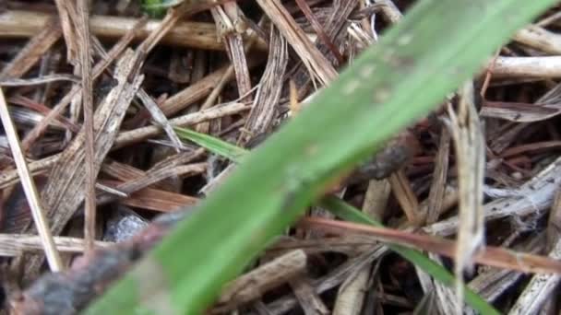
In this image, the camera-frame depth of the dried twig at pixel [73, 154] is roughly 18.3 centimetres.
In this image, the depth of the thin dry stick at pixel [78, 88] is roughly 19.0 centimetres.
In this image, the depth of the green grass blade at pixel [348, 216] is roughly 16.0 centimetres.
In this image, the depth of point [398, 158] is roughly 16.0 centimetres.
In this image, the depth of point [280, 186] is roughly 12.8 centimetres.
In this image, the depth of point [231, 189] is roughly 12.9 centimetres.
